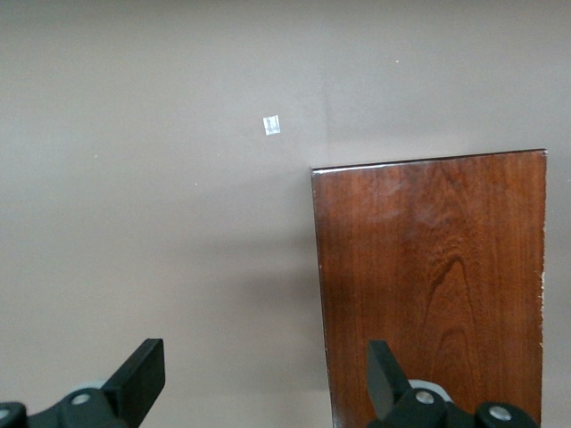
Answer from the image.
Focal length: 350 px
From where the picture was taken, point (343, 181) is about 38 cm away.
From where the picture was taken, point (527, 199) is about 38 cm away.
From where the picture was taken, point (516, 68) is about 55 cm away.
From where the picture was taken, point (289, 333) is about 64 cm away.
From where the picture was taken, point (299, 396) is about 66 cm away.
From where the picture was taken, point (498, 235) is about 39 cm away.
